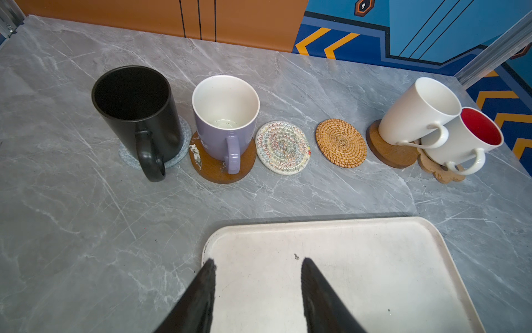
Depth estimate for the lavender cup @ <226, 103>, please.
29.3 centimetres

What's the black cup @ <133, 103>'s width?
7.7 centimetres

How far does the camera sit from the red-inside cup @ <479, 124>?
36.5 centimetres

